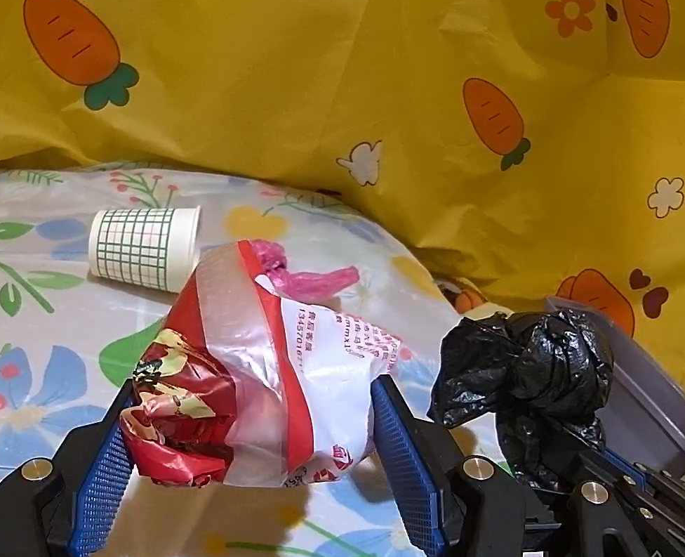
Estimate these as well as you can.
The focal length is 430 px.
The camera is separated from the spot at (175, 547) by 6.0 inches.
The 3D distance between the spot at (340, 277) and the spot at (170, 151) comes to 10.2 inches.
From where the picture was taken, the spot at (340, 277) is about 12.8 inches away.
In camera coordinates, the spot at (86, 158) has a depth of 15.8 inches.
